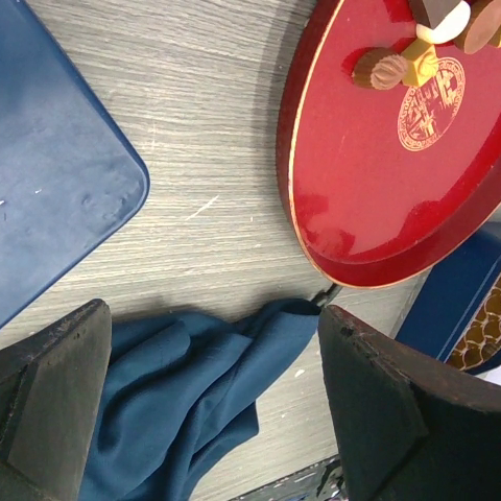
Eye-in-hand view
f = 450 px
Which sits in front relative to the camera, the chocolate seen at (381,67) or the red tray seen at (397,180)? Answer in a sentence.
Checking the chocolate seen at (381,67) against the red tray seen at (397,180), the one with less depth is the chocolate.
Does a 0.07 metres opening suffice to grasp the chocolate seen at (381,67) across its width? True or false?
true
